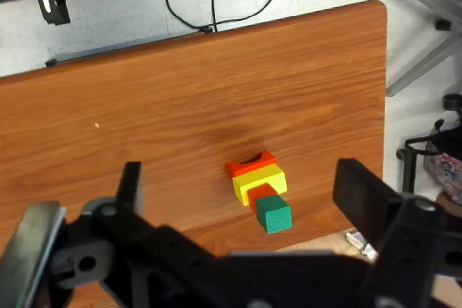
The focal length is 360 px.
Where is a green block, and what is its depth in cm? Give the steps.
Location: (273, 214)
Endpoints: (268, 195), (278, 231)
Size in the image = sqrt((278 - 268)^2 + (231 - 195)^2) = 37 px
Physical size: about 4.3 cm
Distance = focal length * physical size / size in the image = 360 * 4.3 / 37 = 41.8 cm
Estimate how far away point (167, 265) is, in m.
0.084
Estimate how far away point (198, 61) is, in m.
0.458
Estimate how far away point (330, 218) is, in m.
0.588
